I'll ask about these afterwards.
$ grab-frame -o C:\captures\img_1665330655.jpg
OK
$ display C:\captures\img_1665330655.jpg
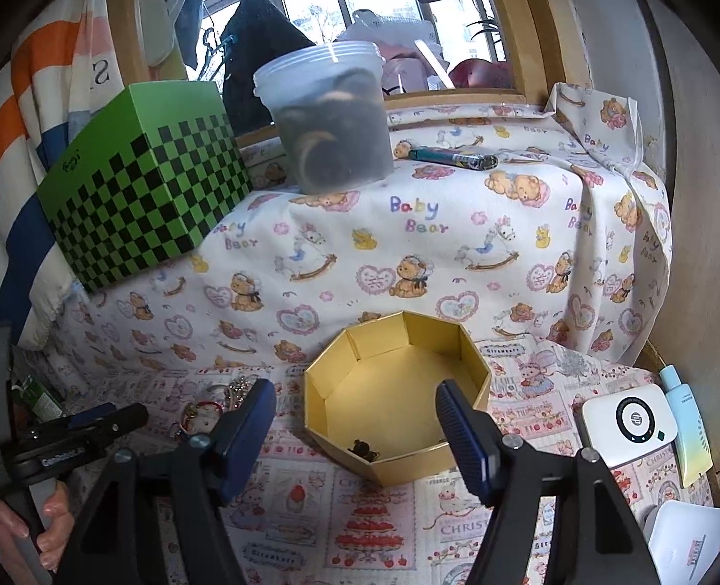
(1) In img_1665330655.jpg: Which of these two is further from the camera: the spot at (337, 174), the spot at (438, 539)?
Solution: the spot at (337, 174)
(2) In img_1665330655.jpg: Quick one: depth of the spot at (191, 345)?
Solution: 26.4 centimeters
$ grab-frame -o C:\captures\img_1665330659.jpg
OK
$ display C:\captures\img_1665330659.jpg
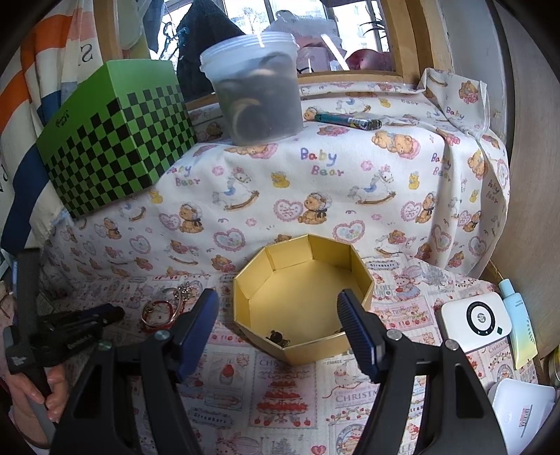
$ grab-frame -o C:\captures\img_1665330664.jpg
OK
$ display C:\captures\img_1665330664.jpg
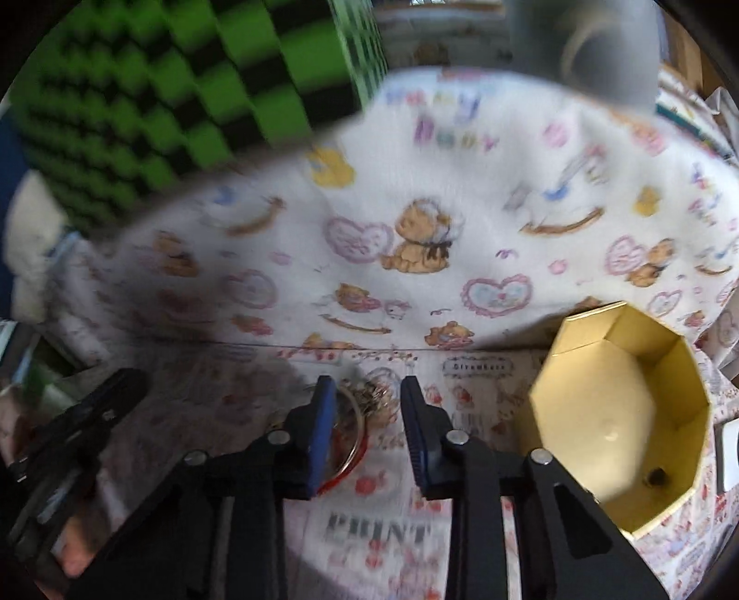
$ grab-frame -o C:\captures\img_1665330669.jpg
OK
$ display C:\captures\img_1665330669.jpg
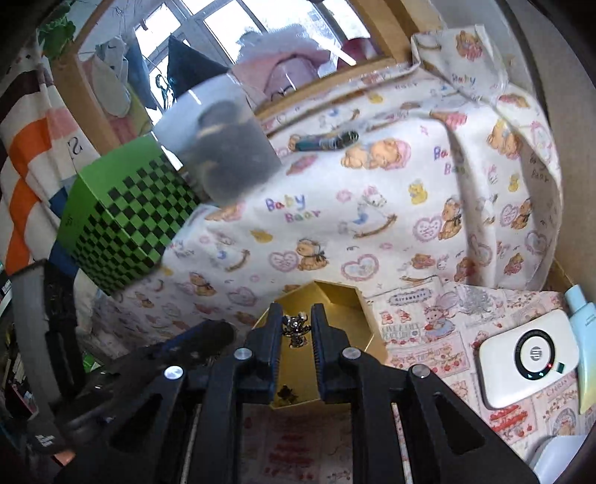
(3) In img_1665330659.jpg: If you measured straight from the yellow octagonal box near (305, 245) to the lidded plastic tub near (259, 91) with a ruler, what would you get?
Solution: 16.3 centimeters
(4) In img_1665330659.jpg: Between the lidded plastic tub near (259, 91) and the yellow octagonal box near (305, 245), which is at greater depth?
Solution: the yellow octagonal box
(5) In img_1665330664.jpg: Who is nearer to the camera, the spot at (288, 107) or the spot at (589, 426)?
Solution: the spot at (288, 107)
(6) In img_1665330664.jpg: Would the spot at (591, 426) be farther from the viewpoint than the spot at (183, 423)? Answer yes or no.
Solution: no
